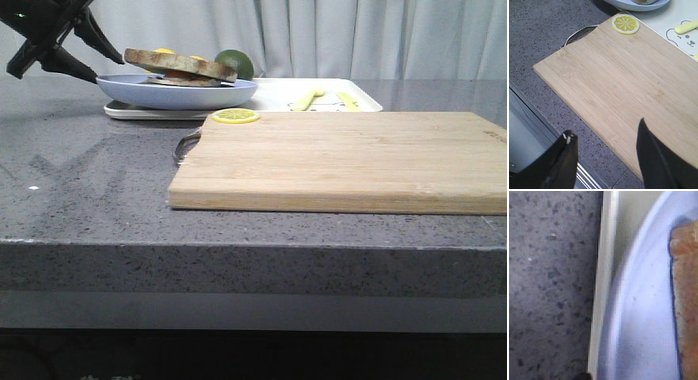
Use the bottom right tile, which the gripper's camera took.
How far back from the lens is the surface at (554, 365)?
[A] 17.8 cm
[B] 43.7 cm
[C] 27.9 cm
[A] 17.8 cm
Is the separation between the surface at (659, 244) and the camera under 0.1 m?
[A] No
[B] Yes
[A] No
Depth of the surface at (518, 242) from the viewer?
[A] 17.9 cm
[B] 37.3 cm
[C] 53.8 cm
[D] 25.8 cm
[A] 17.9 cm
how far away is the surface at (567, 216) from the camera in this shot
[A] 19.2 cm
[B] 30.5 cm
[A] 19.2 cm
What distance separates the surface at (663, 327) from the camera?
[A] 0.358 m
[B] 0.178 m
[B] 0.178 m
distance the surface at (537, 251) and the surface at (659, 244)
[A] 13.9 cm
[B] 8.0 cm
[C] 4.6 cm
[C] 4.6 cm
